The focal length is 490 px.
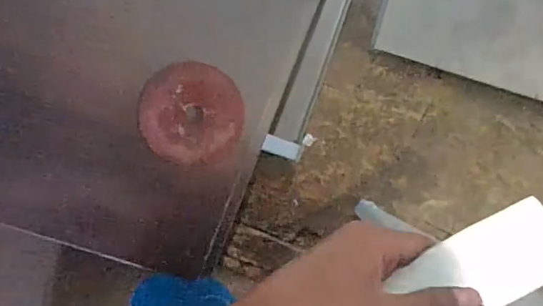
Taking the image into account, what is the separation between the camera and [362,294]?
0.784 ft

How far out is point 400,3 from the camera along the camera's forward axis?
0.50 meters

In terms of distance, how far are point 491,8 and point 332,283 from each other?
1.354 ft

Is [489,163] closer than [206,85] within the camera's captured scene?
No

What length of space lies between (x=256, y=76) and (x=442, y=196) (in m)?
0.24

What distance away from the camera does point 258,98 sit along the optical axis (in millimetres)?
449

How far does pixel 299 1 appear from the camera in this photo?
45.0 cm

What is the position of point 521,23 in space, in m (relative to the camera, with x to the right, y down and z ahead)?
(0.271, -0.140, 0.531)

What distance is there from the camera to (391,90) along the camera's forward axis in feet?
1.69

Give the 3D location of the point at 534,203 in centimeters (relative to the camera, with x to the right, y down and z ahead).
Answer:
(15.0, 2.9, 28.1)

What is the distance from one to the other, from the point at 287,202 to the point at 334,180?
5.4 centimetres

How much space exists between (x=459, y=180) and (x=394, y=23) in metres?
0.18

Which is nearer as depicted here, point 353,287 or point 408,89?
point 353,287

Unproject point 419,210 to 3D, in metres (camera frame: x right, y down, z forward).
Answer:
(0.159, 0.062, 0.527)

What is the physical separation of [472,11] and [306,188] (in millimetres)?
257

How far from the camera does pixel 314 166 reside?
507 millimetres

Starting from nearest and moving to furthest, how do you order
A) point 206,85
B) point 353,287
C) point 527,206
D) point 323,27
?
point 353,287 → point 527,206 → point 206,85 → point 323,27

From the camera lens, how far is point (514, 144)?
0.54 metres

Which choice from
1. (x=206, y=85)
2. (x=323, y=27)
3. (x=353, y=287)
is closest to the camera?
(x=353, y=287)

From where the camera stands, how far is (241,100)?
446 mm

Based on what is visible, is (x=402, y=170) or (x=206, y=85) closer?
(x=206, y=85)

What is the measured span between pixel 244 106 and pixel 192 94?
4.8 cm

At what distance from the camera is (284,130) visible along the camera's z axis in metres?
0.49
